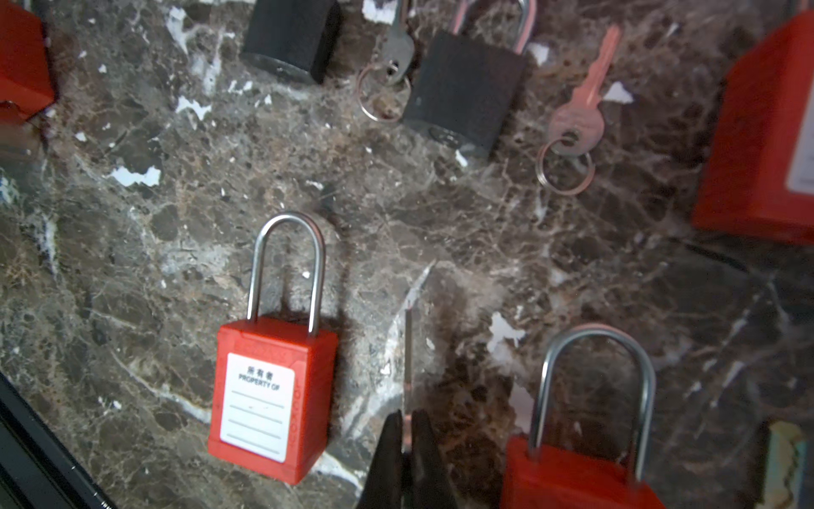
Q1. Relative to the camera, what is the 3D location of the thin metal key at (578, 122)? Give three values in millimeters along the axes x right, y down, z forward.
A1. (56, -41, 91)

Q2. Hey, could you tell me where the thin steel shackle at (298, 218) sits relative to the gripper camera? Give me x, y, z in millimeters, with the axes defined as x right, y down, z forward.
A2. (-39, -15, 107)

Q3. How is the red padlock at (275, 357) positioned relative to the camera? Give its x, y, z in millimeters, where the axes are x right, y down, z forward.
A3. (-44, 31, 98)

